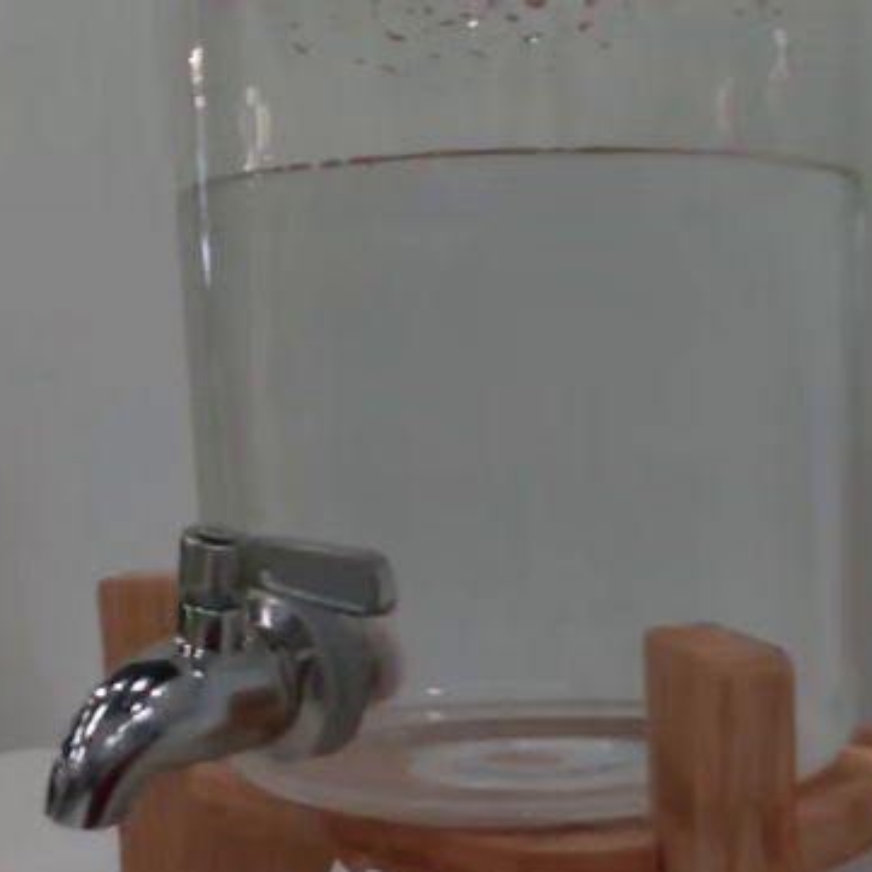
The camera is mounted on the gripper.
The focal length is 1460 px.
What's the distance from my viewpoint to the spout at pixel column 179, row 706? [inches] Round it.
11in
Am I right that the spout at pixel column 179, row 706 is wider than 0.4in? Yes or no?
yes
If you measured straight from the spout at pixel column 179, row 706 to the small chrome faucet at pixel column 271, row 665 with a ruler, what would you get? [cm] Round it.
2cm
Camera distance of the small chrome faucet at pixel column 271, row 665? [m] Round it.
0.29m
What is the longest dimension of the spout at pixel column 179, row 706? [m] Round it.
0.05m
